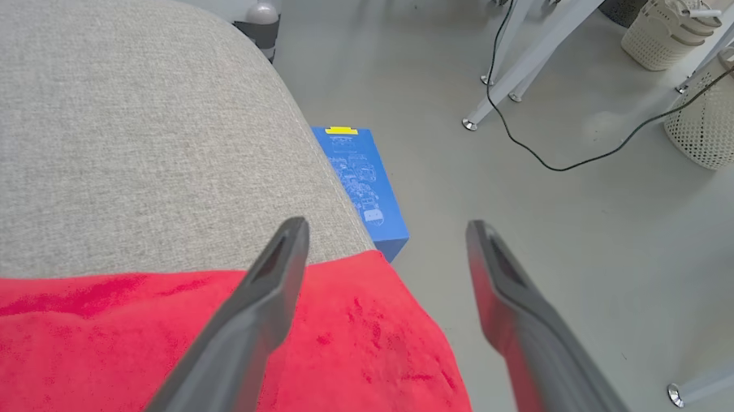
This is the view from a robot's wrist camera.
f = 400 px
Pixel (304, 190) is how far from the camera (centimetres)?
24.8 cm
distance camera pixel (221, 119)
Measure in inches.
10.1 in
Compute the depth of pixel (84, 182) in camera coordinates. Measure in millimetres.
190 mm
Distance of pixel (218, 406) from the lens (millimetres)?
63 mm
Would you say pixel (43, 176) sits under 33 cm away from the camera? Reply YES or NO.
YES
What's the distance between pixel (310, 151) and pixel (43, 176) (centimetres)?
14.7 cm
